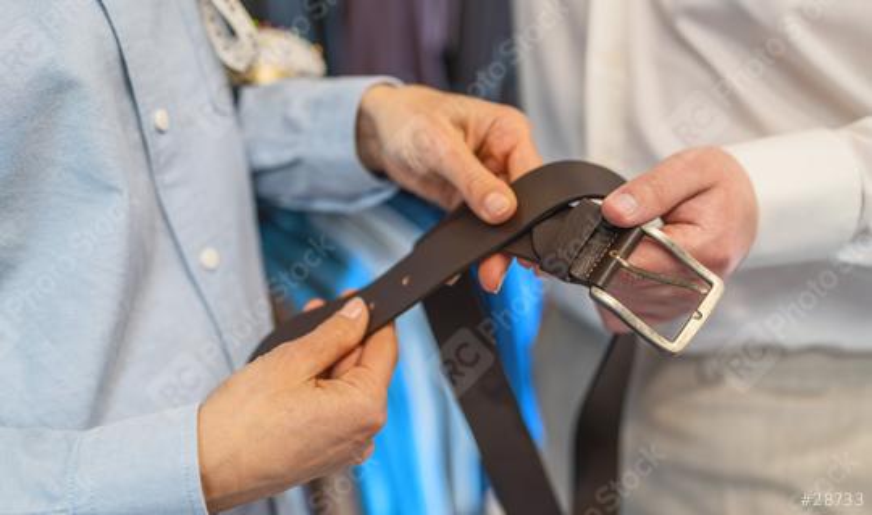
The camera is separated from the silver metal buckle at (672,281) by 60.5 centimeters.
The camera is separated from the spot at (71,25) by 61.8 centimeters.
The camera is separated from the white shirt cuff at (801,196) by 66.5 centimeters.
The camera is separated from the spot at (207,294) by 68.6 centimeters.
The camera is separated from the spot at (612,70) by 75.4 centimeters.
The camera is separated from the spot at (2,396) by 60.9 centimeters.
